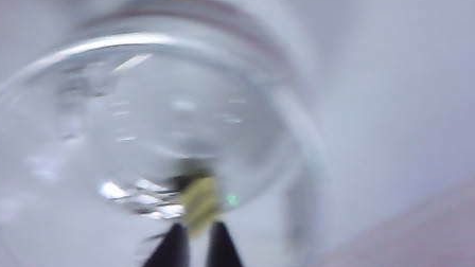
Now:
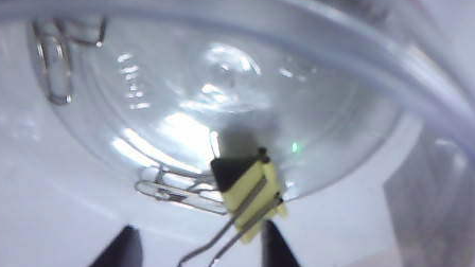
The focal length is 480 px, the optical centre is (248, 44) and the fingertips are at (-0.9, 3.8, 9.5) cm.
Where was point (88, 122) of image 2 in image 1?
[90, 160]
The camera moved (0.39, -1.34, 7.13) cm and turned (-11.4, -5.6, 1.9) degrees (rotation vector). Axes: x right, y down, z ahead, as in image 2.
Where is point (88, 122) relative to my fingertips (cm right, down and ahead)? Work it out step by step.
In image 1: (90, 160)
Lens distortion: small
With the camera's turn undone = (90, 160) rotated by (11.4, 5.6, -1.9) degrees = (146, 65)
Shift in x = 146 - 88 = 58 px
Pixels from centre = 146 - 248 = -102 px
Depth = (focal length × move right - pixels from centre × move ahead) / shift = (480 × 0.39 - (-102) × 7.13) / 58 = (187.2 - (-727.26)) / 58 = 914.46 / 58 = 15.8 cm
Right of the camera = (x - centre x) × depth / focal length = (88 - 248) × 15.8 / 480 = -5.3 cm
Down from the camera = (y - centre y) × depth / focal length = (122 - 44) × 15.8 / 480 = 2.6 cm
From the fingertips = (right, down, depth) - fingertips = (-5.3, 2.6, 15.8) - (-0.9, 3.8, 9.5) = (-4.4, -1.2, 6.3) cm
If I closed now, would that point be between the fingertips? no
